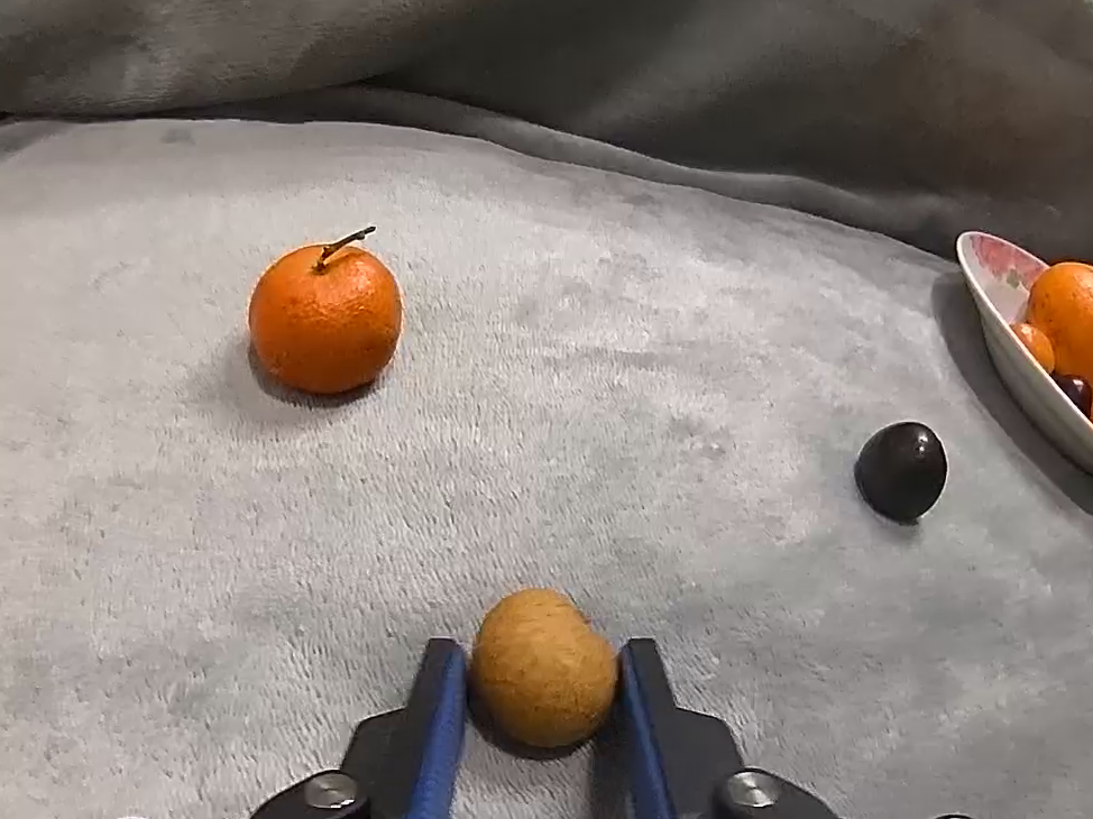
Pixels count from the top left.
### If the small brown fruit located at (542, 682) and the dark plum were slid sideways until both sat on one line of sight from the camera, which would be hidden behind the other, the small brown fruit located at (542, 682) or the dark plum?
The dark plum.

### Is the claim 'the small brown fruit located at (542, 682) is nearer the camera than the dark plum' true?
Yes.

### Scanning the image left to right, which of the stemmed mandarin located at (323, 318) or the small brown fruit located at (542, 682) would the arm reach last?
The small brown fruit.

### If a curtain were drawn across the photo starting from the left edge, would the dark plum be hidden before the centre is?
No.

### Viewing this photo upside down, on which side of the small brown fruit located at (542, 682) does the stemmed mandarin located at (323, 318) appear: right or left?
Right.

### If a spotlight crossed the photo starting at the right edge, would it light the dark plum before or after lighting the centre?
Before.

